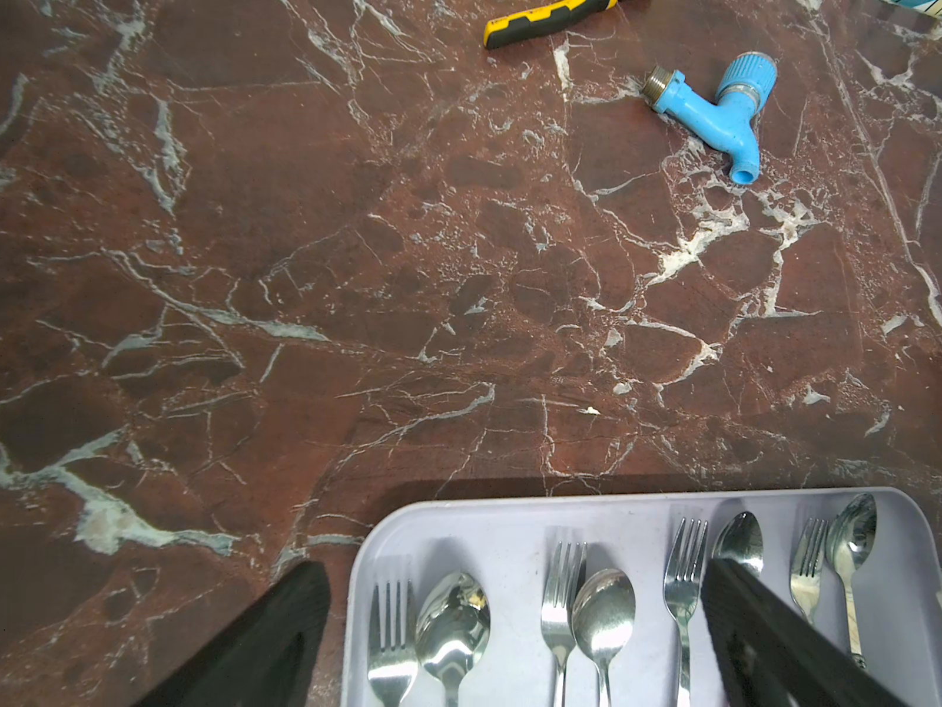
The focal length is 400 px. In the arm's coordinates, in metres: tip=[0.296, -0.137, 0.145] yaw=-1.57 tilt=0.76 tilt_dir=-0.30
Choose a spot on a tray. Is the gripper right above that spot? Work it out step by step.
Tray: at (490, 538)
Spot straight below the gripper: (452, 513)
Error right in the picture ≈ 0.022 m
Error up in the picture ≈ -0.014 m
Picture right, in the arm's axes = (cos(yaw), sin(yaw)) = (cos(-1.57), sin(-1.57)) = (0.001, -1.000)
Picture up, in the arm's axes = (-sin(yaw), cos(yaw)) = (1.000, 0.001)
Move = error right * picture right + error up * picture up = 0.022 * (0.001, -1.000) + (-0.014) * (1.000, 0.001) = (-0.014, -0.022) m
Target = tip + move = (0.296, -0.137) + (-0.014, -0.022) = (0.282, -0.159) m
Length of the move = sqrt((-0.014)^2 + (-0.022)^2) = 0.026 m
Lined up (within 0.02 m)? 0.026 >= 0.02, so no
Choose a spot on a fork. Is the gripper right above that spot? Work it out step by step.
Fork: at (392, 658)
Spot straight below the gripper: (452, 513)
Error right in the picture ≈ -0.026 m
Error up in the picture ≈ -0.062 m
Picture right, in the arm's axes = (cos(yaw), sin(yaw)) = (cos(-1.57), sin(-1.57)) = (0.001, -1.000)
Picture up, in the arm's axes = (-sin(yaw), cos(yaw)) = (1.000, 0.001)
Move = error right * picture right + error up * picture up = -0.026 * (0.001, -1.000) + (-0.062) * (1.000, 0.001) = (-0.062, 0.026) m
Target = tip + move = (0.296, -0.137) + (-0.062, 0.026) = (0.234, -0.111) m
Length of the move = sqrt((-0.062)^2 + 0.026^2) = 0.067 m
Lined up (within 0.02 m)? 0.067 >= 0.02, so no
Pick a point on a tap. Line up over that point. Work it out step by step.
Tap: at (717, 121)
Spot straight below the gripper: (452, 513)
Error right in the picture ≈ 0.189 m
Error up in the picture ≈ 0.257 m
Picture right, in the arm's axes = (cos(yaw), sin(yaw)) = (cos(-1.57), sin(-1.57)) = (0.001, -1.000)
Picture up, in the arm's axes = (-sin(yaw), cos(yaw)) = (1.000, 0.001)
Move = error right * picture right + error up * picture up = 0.189 * (0.001, -1.000) + 0.257 * (1.000, 0.001) = (0.257, -0.189) m
Target = tip + move = (0.296, -0.137) + (0.257, -0.189) = (0.553, -0.326) m
Length of the move = sqrt(0.257^2 + (-0.189)^2) = 0.319 m
Lined up before moving (within 0.02 m)? 0.319 >= 0.02, so no
